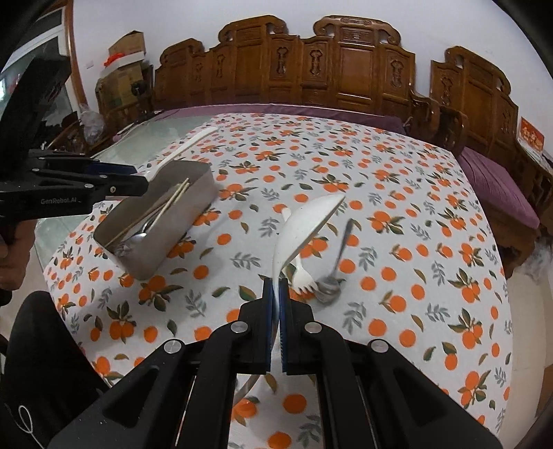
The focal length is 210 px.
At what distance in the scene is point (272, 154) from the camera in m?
0.437

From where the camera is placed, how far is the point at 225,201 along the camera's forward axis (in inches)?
13.32

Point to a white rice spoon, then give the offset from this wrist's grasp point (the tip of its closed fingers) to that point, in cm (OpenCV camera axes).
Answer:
[300, 228], offset (1.3, -3.9, -1.3)

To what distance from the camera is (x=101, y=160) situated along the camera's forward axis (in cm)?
61.0

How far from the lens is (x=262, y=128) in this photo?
559mm

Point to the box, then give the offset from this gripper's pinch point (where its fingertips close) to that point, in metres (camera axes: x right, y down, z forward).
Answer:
(172, 228), offset (-0.142, -0.043, 0.139)

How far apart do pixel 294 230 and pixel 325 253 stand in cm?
15.1

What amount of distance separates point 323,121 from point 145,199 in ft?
1.797

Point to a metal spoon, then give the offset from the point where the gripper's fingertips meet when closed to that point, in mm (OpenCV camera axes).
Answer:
(333,276), offset (66, 13, 106)

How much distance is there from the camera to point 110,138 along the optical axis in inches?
52.47

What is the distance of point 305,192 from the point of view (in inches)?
13.39

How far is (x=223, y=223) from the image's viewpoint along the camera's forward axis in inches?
12.03

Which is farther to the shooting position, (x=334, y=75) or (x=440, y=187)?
(x=334, y=75)

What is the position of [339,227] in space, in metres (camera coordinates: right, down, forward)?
(0.089, -0.008, 0.285)

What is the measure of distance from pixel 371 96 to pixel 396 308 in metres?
1.213

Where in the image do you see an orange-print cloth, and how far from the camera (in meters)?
[397, 214], 0.295 meters

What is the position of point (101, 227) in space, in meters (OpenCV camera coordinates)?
(-0.270, -0.010, 0.250)

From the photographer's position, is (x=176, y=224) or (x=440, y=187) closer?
(x=176, y=224)

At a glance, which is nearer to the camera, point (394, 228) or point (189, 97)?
point (394, 228)

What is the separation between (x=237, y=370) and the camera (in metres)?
0.065

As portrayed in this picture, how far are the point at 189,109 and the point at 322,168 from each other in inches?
58.44

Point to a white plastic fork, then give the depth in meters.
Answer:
(299, 269), 0.242 meters
